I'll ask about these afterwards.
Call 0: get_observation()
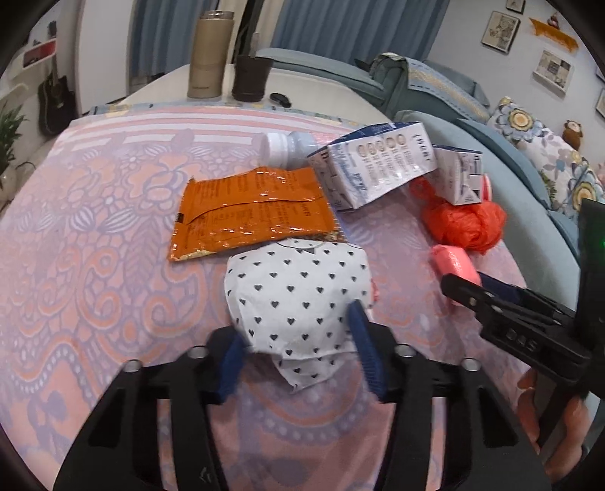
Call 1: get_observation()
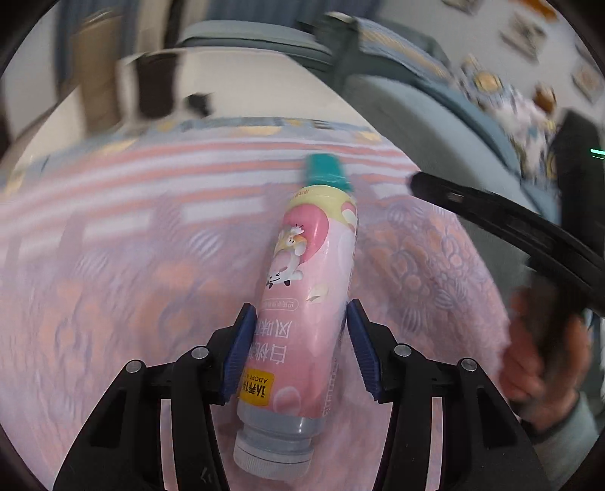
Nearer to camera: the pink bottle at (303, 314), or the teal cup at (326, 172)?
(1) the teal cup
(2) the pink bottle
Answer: 2
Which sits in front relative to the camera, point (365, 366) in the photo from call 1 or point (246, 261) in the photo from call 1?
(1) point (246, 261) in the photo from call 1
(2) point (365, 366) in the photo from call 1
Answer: 2
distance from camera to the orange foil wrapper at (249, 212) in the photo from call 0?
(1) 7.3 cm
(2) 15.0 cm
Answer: 2
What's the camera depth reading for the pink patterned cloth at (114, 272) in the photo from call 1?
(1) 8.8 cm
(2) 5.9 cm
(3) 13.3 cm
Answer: 3
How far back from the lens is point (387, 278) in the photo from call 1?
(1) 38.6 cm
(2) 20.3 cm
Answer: 2
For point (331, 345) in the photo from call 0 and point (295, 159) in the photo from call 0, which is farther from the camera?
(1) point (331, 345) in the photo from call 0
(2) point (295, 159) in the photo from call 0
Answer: 2
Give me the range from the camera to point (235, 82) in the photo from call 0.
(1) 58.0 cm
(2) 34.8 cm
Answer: 2
